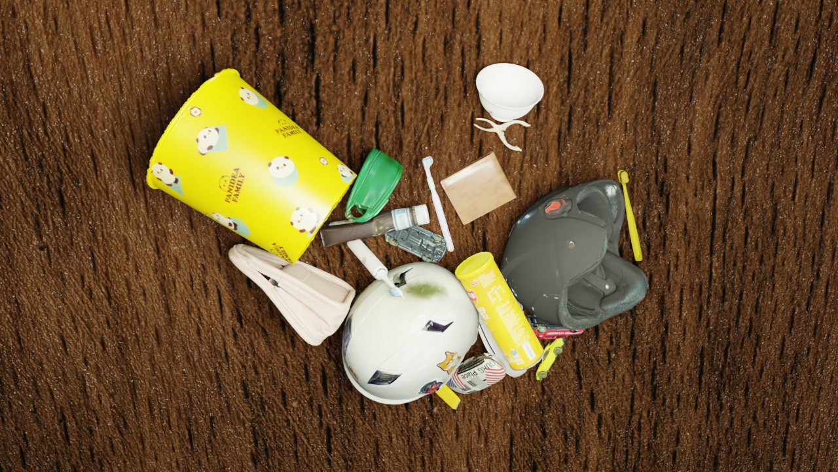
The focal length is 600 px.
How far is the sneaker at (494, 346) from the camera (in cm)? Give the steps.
Opposite edges: (478, 318), (525, 371)
Physical size across the view ≈ 13.8 cm
Size in pixels = √((525 - 478)² + (371 - 318)²) = 71 px
Depth = focal length × physical size / size in pixels = 600 × 13.8 / 71 = 116.6 cm
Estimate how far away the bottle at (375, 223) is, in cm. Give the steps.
Opposite edges: (321, 238), (428, 212)
Physical size across the view ≈ 20.1 cm
Size in pixels = √((428 - 321)² + (238 - 212)²) = 110 px
Depth = focal length × physical size / size in pixels = 600 × 20.1 / 110 = 109.6 cm
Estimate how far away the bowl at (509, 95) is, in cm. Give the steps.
Opposite edges: (477, 90), (544, 90)
Physical size across the view ≈ 11.8 cm
Size in pixels = 544 - 477 = 67 px
Depth = focal length × physical size / size in pixels = 600 × 11.8 / 67 = 105.7 cm
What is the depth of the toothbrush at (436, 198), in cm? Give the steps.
Opposite edges: (426, 156), (449, 252)
Physical size across the view ≈ 18.6 cm
Size in pixels = √((449 - 426)² + (252 - 156)²) = 99 px
Depth = focal length × physical size / size in pixels = 600 × 18.6 / 99 = 112.7 cm
